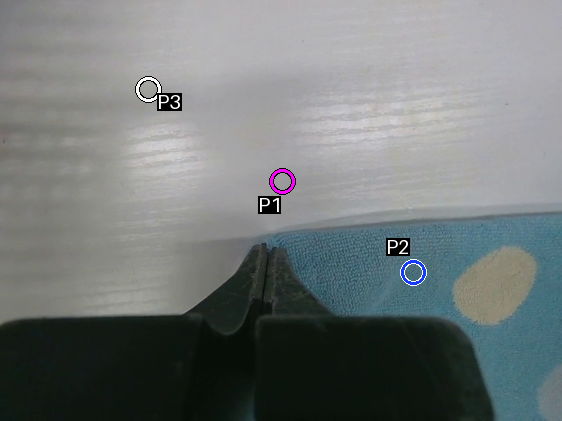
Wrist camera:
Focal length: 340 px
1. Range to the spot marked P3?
approximately 13.8 cm
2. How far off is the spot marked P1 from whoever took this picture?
approximately 15.3 cm
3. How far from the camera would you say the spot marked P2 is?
approximately 16.8 cm
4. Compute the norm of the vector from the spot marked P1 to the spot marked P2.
approximately 7.9 cm
